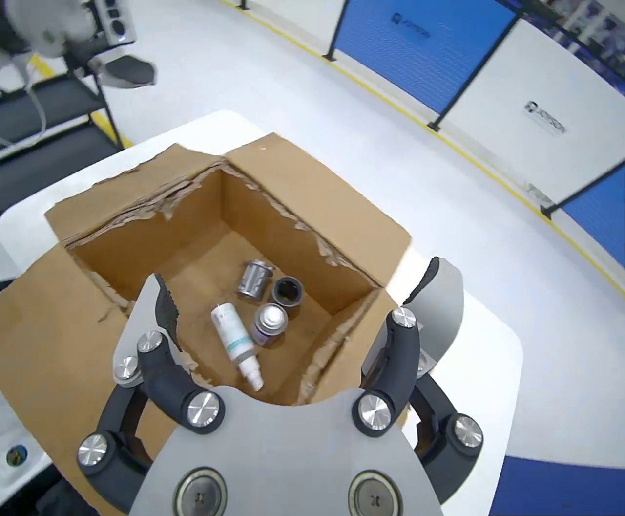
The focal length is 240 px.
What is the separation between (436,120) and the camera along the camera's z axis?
232.8 centimetres

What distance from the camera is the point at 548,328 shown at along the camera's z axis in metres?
1.489

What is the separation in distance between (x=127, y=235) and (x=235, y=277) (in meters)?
0.180

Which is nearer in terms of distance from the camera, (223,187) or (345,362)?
(345,362)

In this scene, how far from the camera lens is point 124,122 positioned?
4.840 ft

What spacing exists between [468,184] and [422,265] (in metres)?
2.068

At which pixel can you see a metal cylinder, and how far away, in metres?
(254, 279), 0.395 metres

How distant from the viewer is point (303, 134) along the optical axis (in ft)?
5.948

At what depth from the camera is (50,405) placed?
0.623ft

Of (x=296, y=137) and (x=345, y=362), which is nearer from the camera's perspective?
(x=345, y=362)

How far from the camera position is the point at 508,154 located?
2.146 metres

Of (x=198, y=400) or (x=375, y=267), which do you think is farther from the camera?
(x=375, y=267)

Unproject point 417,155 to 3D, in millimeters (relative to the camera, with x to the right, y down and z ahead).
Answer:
(1090, -897, 2054)

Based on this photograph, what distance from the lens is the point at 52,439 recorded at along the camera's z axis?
0.181 metres

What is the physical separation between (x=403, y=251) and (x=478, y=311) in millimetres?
367

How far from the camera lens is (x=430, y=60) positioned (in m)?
2.064

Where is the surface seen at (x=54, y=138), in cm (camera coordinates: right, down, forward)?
(-118.1, -59.5, 114.1)

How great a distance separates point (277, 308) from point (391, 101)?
9.540 ft
